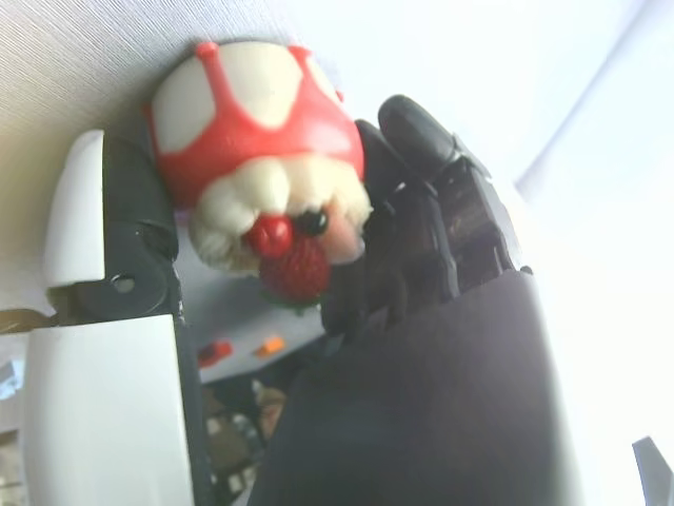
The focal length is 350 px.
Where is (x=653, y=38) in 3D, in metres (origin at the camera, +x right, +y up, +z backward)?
(0.190, 0.150, -0.218)

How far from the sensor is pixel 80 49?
0.078 metres

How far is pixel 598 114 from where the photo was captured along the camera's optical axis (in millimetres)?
282

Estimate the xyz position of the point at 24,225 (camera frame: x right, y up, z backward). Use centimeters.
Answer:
(-11.5, 1.5, -11.6)

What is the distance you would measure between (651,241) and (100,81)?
422mm

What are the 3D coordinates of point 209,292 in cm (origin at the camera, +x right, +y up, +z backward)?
(-11.0, -1.7, -25.3)

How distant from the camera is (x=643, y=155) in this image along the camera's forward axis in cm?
27.6

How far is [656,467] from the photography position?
0.482m

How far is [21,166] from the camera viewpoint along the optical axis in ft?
0.315

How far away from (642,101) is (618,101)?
18 mm

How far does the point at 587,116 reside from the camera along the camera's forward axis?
290mm

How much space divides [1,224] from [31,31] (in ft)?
0.235

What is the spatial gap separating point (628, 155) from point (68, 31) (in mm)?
362

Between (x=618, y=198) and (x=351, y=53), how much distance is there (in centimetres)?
32.1

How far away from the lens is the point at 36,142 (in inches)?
3.65

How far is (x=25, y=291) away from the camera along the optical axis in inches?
5.88

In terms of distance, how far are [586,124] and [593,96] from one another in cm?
3.4

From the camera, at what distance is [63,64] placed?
0.260ft
